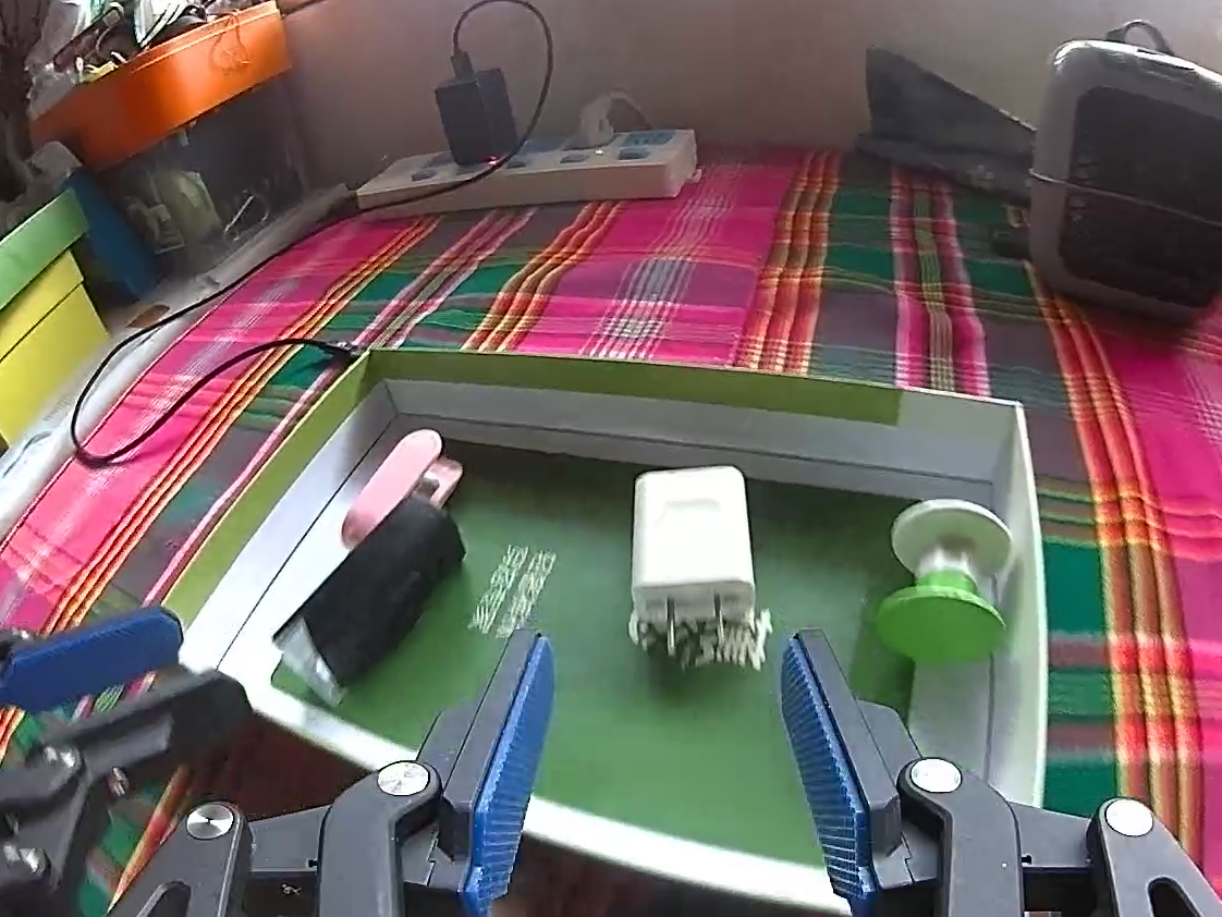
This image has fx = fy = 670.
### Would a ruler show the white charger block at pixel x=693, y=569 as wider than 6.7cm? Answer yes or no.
No

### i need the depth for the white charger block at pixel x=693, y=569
17.5cm

